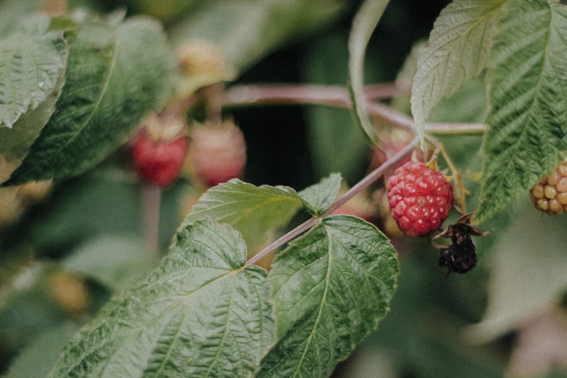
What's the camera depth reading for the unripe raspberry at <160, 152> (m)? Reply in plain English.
That's 0.230 m.
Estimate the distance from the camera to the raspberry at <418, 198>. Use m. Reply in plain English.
It's 0.152 m away.
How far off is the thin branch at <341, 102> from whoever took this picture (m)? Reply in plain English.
The camera is 0.224 m from the thin branch at <341, 102>.
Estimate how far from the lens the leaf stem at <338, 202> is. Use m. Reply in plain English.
That's 0.158 m.
